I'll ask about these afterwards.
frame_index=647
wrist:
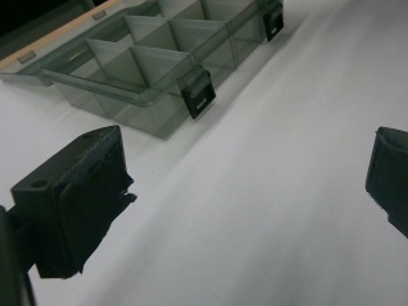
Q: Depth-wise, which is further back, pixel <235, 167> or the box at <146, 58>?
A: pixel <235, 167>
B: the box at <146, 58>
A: B
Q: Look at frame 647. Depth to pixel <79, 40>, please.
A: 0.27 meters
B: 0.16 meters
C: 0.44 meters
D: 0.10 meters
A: A
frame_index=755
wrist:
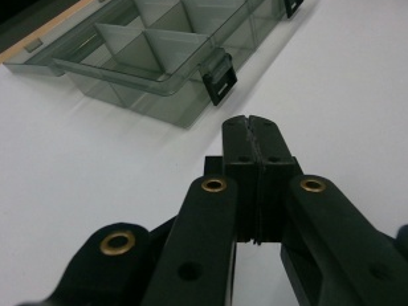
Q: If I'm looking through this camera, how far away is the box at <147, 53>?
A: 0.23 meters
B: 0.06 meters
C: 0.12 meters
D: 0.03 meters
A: A
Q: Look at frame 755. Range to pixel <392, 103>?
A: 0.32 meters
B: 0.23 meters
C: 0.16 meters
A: C
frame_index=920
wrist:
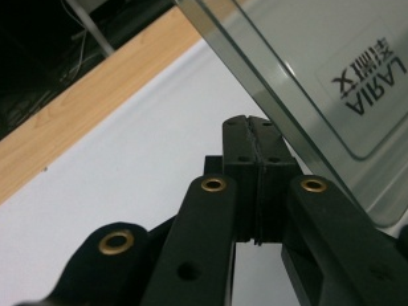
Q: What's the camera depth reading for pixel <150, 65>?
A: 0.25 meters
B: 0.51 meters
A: A
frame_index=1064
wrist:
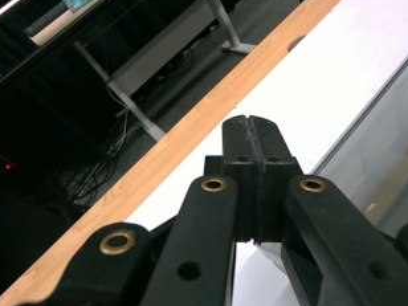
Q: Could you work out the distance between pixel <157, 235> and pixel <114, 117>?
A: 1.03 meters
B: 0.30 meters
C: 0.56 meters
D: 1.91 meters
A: D
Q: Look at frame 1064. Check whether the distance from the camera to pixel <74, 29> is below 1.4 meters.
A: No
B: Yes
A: B
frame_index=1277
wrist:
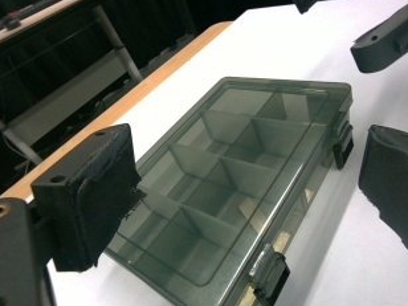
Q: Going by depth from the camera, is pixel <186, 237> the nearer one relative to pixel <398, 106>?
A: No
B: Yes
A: B
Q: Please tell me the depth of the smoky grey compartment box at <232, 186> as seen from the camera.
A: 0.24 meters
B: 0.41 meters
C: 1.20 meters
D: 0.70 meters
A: A
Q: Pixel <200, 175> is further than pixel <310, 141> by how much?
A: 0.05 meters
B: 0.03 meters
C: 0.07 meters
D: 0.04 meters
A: C
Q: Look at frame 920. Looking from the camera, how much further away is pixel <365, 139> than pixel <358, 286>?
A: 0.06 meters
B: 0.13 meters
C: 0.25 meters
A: A
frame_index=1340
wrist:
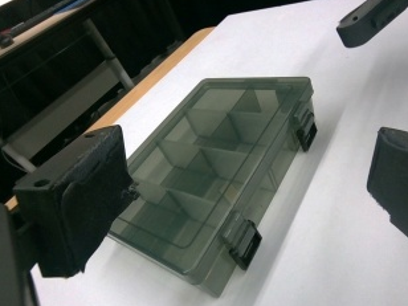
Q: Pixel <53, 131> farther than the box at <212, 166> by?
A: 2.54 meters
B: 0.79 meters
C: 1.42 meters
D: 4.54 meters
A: C
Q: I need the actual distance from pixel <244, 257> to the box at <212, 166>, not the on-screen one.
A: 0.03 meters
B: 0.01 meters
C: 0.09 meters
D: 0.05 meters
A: C
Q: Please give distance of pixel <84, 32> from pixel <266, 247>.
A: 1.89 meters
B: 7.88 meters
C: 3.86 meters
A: A
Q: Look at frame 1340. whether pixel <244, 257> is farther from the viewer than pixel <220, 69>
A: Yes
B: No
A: B
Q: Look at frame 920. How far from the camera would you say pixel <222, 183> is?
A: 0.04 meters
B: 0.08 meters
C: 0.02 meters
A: B
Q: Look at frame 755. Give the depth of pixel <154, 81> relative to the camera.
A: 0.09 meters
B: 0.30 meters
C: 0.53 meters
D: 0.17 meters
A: D
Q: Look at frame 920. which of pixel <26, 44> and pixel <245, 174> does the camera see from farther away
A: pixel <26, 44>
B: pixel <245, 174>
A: A
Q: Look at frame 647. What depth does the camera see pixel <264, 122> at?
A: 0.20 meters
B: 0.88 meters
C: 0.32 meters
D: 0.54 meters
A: A
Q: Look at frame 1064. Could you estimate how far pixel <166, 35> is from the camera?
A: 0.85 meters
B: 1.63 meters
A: B
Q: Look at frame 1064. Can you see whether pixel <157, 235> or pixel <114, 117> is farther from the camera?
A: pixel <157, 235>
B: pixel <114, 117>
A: B
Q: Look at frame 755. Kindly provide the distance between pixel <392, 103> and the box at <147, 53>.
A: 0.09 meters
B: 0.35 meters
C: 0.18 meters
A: C
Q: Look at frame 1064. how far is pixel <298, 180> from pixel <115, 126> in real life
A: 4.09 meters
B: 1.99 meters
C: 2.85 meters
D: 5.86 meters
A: B
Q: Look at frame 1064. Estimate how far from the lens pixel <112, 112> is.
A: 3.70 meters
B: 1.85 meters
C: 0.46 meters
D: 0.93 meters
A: B
